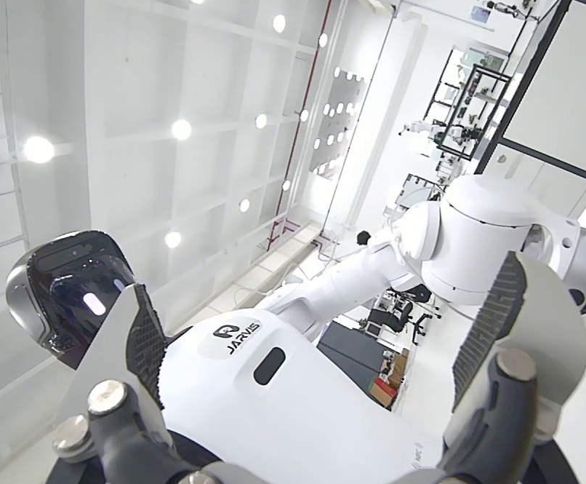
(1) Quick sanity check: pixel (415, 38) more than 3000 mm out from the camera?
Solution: yes
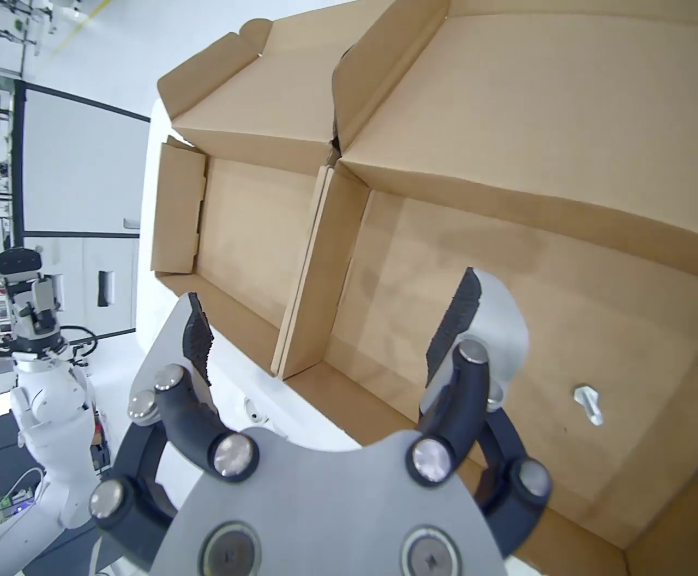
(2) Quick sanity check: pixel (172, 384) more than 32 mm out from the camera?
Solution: yes
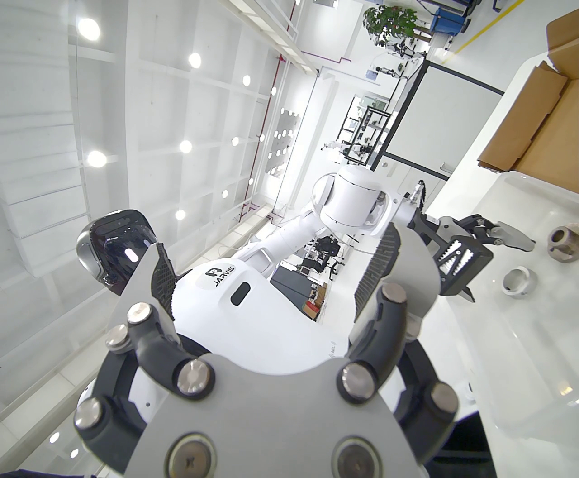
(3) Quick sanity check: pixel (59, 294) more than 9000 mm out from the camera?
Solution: no
